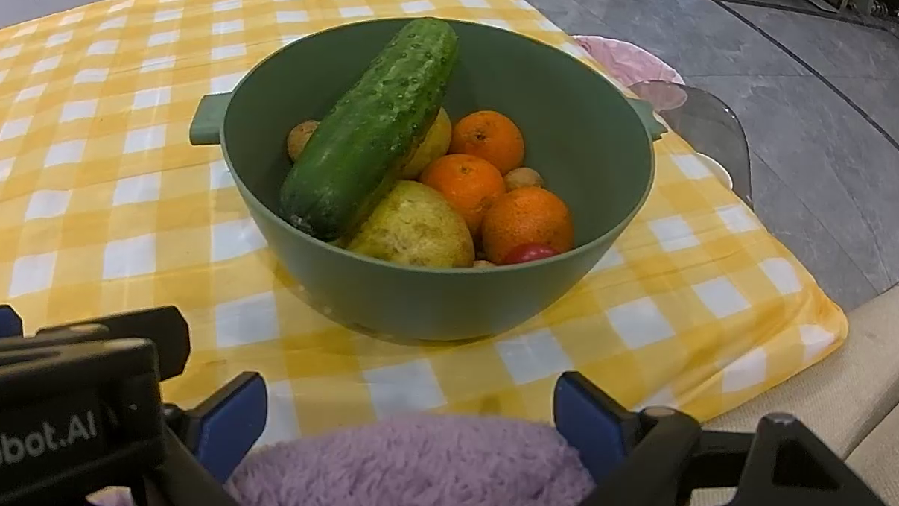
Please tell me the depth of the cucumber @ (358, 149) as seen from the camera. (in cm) 19.5 cm
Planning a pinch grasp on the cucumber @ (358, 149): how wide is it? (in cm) 3.5 cm
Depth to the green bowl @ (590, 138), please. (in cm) 28.0 cm
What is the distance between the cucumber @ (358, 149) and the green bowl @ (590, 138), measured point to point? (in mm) 142 mm
